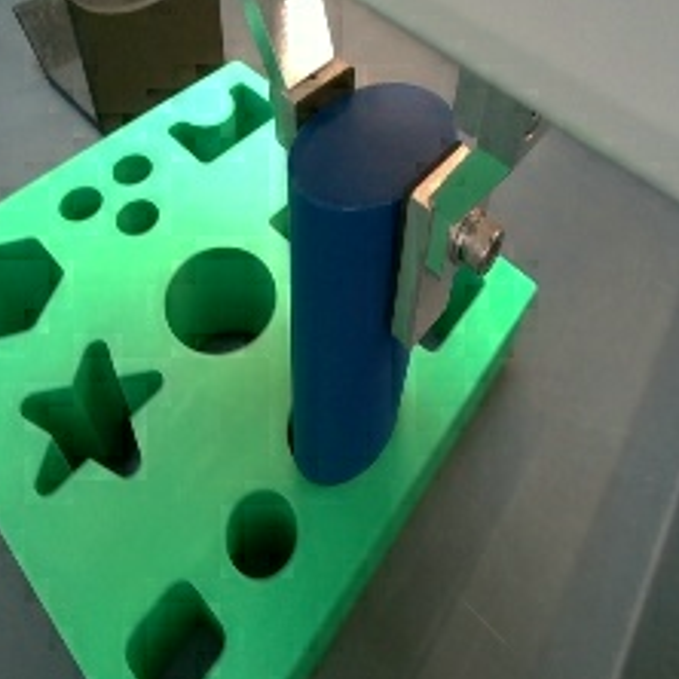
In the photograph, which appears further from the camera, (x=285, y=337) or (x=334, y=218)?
(x=285, y=337)

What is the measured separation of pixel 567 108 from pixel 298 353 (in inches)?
3.88

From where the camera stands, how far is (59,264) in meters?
0.231

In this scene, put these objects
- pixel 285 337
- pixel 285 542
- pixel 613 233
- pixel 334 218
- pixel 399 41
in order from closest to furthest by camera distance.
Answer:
pixel 334 218
pixel 285 542
pixel 285 337
pixel 613 233
pixel 399 41

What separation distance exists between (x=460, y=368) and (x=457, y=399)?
13 mm

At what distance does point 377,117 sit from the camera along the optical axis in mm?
132

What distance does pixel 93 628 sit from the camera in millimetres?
155

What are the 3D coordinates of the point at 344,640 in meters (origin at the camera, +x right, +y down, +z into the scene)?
(0.002, 0.099, 0.206)

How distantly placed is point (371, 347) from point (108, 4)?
0.400 m

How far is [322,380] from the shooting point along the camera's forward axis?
0.491ft

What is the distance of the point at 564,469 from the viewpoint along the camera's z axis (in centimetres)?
25.7

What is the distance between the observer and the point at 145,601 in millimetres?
161

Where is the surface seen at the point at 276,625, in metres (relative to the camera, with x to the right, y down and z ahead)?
(-0.021, 0.073, 0.161)

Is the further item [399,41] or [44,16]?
[399,41]

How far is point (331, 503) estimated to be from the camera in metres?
0.184

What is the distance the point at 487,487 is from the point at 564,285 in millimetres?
137

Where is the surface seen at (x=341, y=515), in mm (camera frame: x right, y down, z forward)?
(1, 51, 182)

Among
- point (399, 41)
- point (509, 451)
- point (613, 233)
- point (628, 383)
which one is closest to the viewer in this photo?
point (509, 451)

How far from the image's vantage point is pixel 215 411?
199mm

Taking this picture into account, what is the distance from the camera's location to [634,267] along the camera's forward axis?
0.340 metres

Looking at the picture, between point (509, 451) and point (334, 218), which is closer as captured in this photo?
point (334, 218)

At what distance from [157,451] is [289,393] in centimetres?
5.6

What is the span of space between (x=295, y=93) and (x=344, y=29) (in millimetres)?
384
